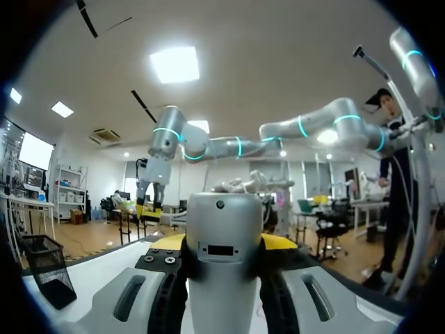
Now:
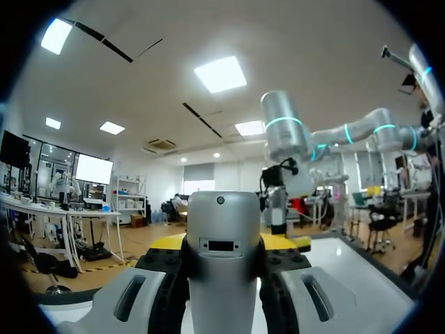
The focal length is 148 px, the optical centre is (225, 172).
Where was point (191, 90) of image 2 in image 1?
[143, 78]
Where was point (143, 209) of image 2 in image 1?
[83, 204]
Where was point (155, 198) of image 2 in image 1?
[95, 193]
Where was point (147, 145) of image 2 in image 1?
[93, 134]
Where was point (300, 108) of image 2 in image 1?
[250, 111]
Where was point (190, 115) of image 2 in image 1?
[137, 106]
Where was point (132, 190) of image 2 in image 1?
[73, 182]
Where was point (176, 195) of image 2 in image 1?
[116, 191]
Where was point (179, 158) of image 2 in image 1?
[122, 152]
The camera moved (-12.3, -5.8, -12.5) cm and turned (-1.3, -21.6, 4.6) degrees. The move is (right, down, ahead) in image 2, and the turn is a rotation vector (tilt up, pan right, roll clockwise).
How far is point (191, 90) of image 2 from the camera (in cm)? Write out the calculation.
In image 1: (143, 78)
Lens distortion: too large to triangulate
Depth ~ 212.0 cm
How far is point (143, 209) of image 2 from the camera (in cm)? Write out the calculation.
In image 1: (83, 204)
Lens distortion: too large to triangulate
Depth ~ 432.5 cm
